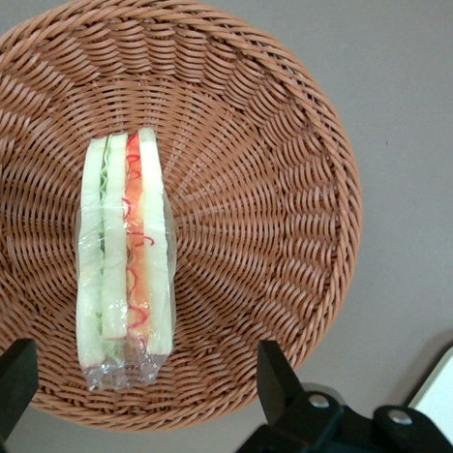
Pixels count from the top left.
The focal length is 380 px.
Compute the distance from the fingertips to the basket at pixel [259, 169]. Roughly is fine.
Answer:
17 cm
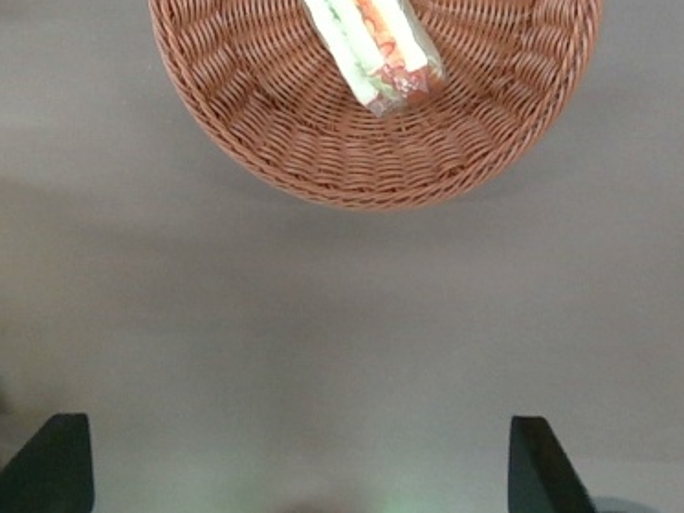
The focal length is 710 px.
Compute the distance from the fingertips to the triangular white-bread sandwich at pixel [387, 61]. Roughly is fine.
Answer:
27 cm
